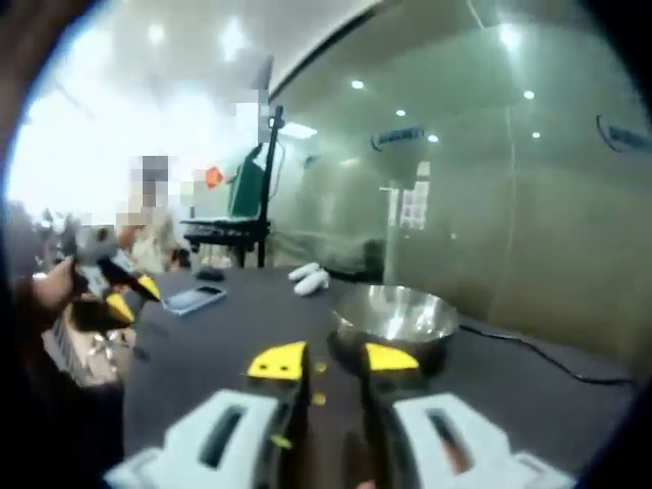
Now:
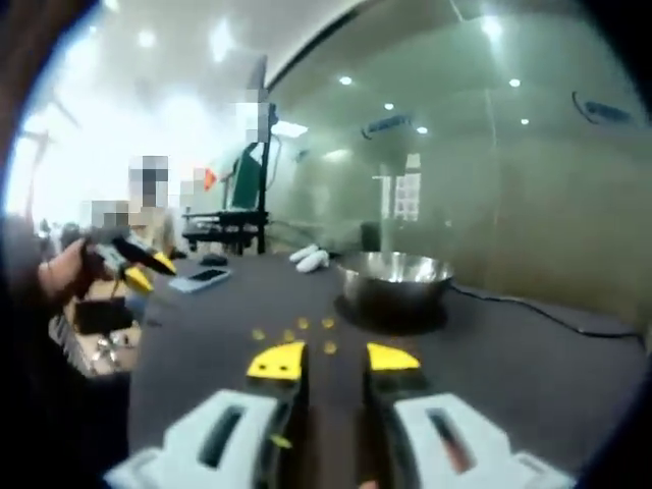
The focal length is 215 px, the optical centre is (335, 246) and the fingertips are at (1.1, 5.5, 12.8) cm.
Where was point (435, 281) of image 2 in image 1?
[436, 338]
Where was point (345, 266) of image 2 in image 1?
[342, 310]
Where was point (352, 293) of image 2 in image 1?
[347, 337]
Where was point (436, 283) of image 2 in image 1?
[437, 339]
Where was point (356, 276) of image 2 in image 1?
[350, 327]
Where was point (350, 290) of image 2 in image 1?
[345, 338]
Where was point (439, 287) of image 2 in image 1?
[441, 341]
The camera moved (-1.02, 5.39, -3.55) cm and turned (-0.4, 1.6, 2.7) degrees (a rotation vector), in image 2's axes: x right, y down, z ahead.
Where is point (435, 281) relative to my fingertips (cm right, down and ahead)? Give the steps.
In image 1: (436, 338)
Lens distortion: too large to triangulate
Depth ~ 25.4 cm
Right of the camera ~ 12.9 cm
Down from the camera ~ 4.6 cm
Offset = (right, down, depth) - fingertips = (12.9, 4.6, 25.4) - (1.1, 5.5, 12.8) = (11.8, -0.9, 12.6) cm
Is that point where the fingertips would close? no
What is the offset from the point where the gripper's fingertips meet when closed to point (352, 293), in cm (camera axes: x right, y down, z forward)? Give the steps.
In image 1: (347, 337)
Lens distortion: too large to triangulate
Depth ~ 30.4 cm
Right of the camera ~ 2.5 cm
Down from the camera ~ 6.9 cm
Offset = (right, down, depth) - fingertips = (2.5, 6.9, 30.4) - (1.1, 5.5, 12.8) = (1.4, 1.4, 17.6) cm
Is that point where the fingertips would close? no
